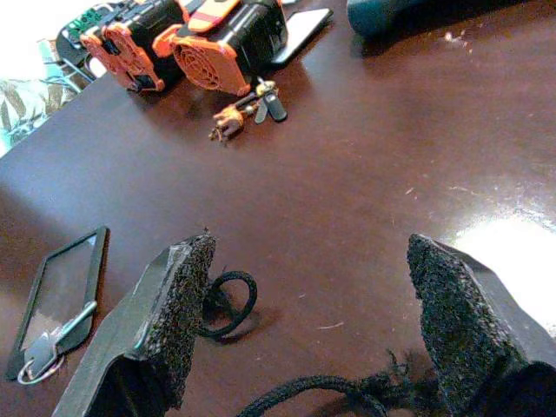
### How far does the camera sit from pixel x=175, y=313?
7.9 centimetres.

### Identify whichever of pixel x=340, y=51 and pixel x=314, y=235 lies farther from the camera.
Pixel x=340, y=51.

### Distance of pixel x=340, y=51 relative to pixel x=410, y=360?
27.8 centimetres.

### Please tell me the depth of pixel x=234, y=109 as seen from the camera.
32.6 centimetres.

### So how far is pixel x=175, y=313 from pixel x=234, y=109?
27.2 centimetres.

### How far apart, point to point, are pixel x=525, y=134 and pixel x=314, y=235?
12.4 centimetres.

